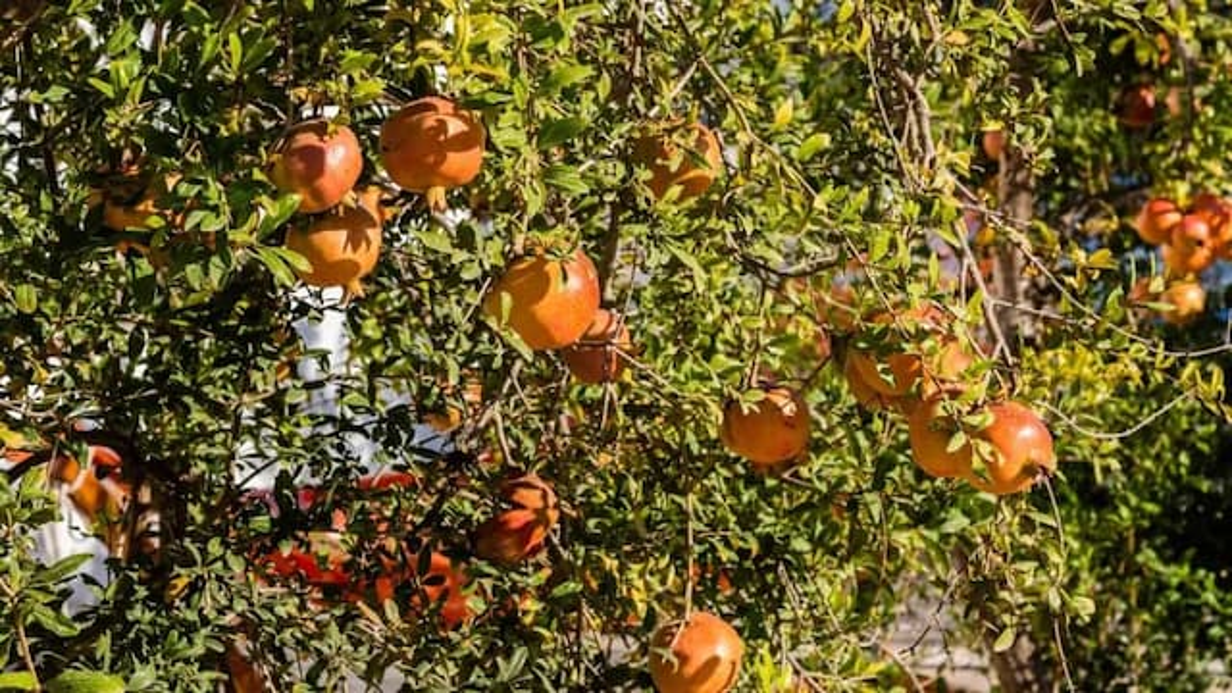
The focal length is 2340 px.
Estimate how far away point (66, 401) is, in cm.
208.5
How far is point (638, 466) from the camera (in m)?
2.285
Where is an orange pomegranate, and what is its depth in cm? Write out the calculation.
Location: (545, 299)
Opposite edges: (484, 310), (597, 289)
Span in the image = sqrt((597 - 484)**2 + (310 - 289)**2) = 115 px
Actual span ~ 8.7 cm
Depth = focal length * actual span / span in the image = 2340 * 8.7 / 115 = 177.0 cm
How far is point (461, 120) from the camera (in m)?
1.648
